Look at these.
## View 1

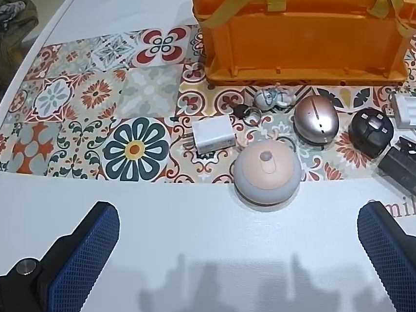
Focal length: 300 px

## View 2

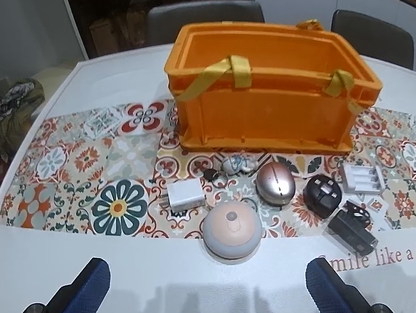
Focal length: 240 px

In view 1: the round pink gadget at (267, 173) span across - 7.2 cm.
